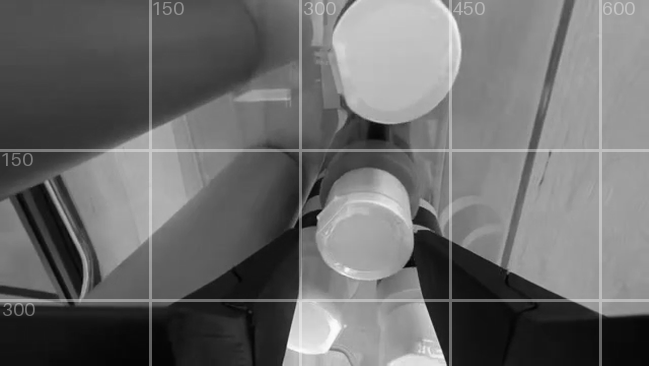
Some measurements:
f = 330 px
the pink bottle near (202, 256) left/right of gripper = left
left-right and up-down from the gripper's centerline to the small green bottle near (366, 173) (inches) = right 0 / up 1
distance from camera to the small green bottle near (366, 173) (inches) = 4
